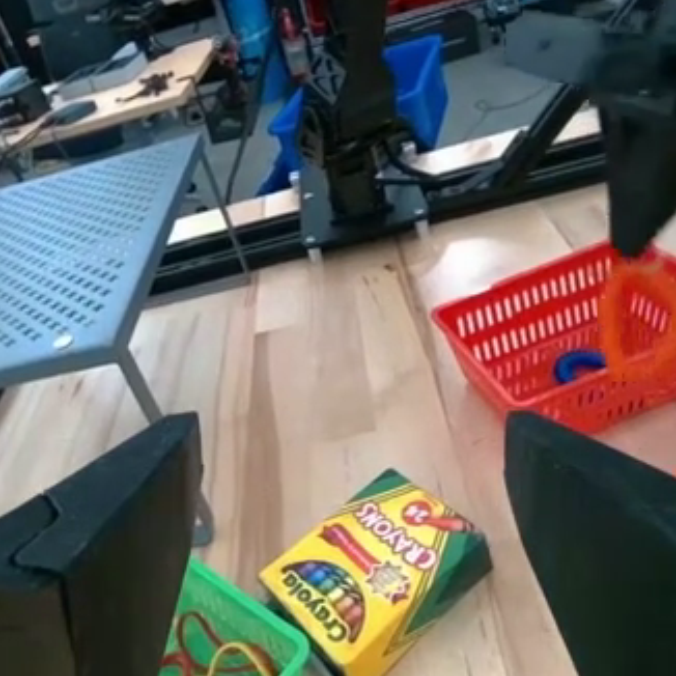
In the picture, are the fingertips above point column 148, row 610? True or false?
True.
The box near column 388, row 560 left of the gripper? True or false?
False.
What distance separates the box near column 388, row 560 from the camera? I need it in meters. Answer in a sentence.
The distance from the camera to the box near column 388, row 560 comes out to 0.336 m.
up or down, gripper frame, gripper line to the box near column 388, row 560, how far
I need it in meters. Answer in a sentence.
From the hand camera's perspective, the box near column 388, row 560 is offset from the gripper centerline by 0.168 m down.
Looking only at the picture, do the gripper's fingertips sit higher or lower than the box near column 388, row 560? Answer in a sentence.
The gripper's fingertips are higher in the picture.
